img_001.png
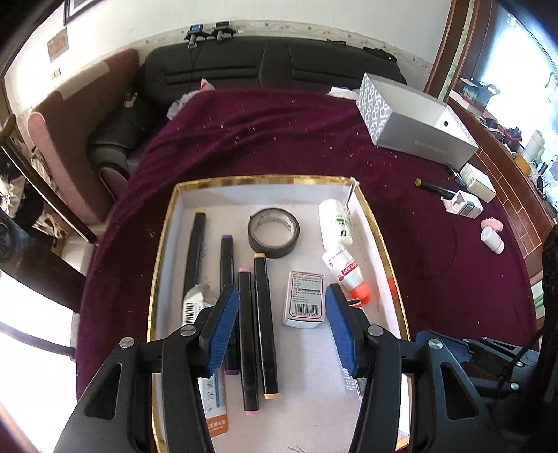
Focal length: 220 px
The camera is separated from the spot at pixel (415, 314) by 0.21 meters.
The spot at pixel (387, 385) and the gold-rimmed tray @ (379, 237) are 0.19 meters apart.
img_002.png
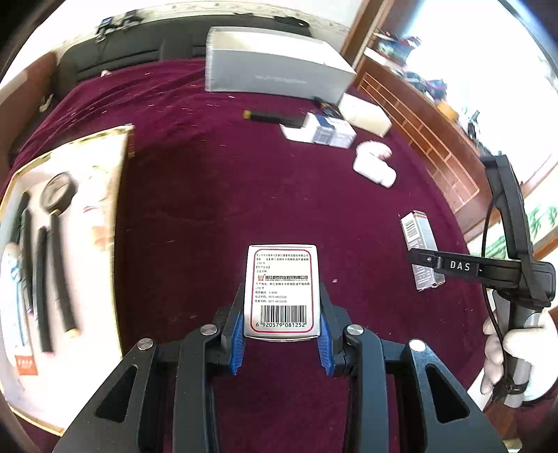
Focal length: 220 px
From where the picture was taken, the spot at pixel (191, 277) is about 0.17 meters away.
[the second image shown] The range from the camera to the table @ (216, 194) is 0.22 meters.
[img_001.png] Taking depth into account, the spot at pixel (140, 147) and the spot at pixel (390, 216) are 1.15 meters apart.
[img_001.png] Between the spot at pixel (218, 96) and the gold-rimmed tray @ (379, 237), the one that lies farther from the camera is the spot at pixel (218, 96).
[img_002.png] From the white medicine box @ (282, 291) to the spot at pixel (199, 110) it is 0.33 meters.
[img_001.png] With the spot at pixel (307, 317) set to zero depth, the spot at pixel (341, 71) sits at 0.85 meters.
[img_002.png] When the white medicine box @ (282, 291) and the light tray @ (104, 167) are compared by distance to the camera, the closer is the white medicine box.
